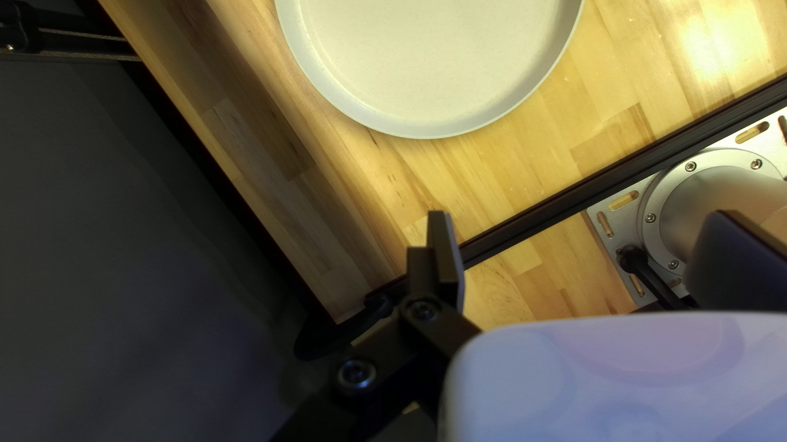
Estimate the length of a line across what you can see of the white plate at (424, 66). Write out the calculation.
Physical size ≈ 21.3 cm
Edge pixels: (301, 69), (551, 69)
Size in the image = 551 - 301 = 250 px
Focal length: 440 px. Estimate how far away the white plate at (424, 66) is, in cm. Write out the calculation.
Distance = focal length · physical size / size in the image = 440 · 21.3 / 250 = 37.5 cm
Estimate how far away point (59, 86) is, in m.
0.446
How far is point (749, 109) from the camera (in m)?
0.377
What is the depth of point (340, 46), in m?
0.381
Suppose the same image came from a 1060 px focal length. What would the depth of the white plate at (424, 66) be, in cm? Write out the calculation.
Distance = focal length · physical size / size in the image = 1060 · 21.3 / 250 = 90.3 cm
